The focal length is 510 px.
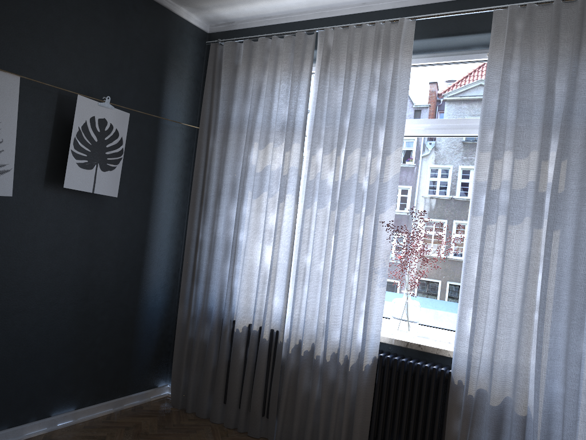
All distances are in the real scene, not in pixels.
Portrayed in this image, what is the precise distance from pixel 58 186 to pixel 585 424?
125 inches

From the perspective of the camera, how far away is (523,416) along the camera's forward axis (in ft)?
8.44

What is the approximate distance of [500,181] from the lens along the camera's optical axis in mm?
2724

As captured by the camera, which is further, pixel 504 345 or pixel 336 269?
pixel 336 269

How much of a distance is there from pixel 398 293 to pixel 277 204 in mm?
1008

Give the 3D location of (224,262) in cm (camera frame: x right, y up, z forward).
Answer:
(-50, -25, 367)

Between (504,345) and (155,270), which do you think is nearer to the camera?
(504,345)

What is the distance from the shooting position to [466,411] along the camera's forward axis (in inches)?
107

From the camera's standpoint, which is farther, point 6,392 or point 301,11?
point 301,11

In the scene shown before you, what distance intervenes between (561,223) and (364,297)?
116 cm

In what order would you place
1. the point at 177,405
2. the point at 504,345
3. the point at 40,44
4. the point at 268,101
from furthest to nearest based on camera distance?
1. the point at 177,405
2. the point at 268,101
3. the point at 40,44
4. the point at 504,345

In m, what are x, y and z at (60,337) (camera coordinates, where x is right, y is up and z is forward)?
(-1.48, -0.69, 3.23)

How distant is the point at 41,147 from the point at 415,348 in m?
2.53

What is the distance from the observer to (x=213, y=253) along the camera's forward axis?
148 inches

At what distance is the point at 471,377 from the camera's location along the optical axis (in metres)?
2.72

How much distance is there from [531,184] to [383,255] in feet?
2.96

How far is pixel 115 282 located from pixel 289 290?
1240 millimetres

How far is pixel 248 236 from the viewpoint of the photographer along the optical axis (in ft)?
11.7

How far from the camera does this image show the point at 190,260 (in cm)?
384

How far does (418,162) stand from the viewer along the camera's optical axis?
3393mm

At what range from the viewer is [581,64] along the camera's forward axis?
2.59 m

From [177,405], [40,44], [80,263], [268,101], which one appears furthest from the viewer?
[177,405]

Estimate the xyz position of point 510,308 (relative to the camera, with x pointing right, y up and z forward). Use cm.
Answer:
(114, -42, 266)
